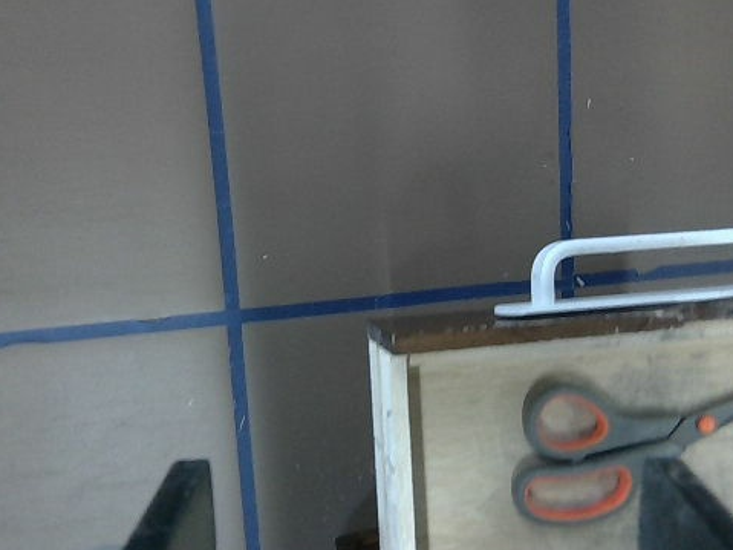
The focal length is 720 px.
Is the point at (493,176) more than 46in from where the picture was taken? no
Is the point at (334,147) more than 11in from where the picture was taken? yes
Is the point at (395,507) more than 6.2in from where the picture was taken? yes
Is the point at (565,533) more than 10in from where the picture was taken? yes
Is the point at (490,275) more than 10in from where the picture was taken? yes
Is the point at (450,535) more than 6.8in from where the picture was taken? yes
